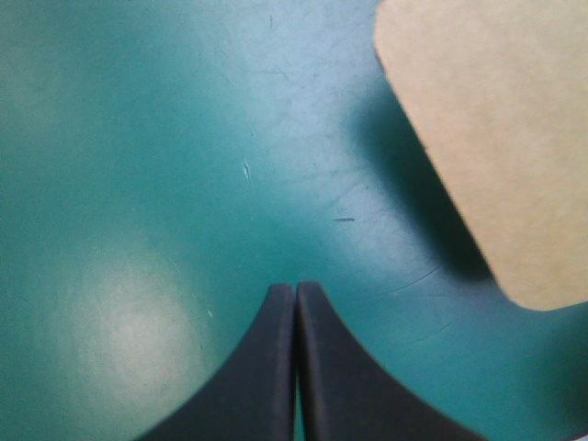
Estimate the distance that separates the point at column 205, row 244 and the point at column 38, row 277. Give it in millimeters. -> 77 millimeters.
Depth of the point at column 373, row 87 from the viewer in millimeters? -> 208 millimeters.
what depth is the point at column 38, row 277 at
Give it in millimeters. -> 208 millimeters.
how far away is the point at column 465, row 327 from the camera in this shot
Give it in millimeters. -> 201 millimeters.
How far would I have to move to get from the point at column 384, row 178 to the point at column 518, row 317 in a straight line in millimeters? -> 84 millimeters.
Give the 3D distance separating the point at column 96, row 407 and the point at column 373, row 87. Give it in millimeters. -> 190 millimeters.
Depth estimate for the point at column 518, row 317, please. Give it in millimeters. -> 201 millimeters.
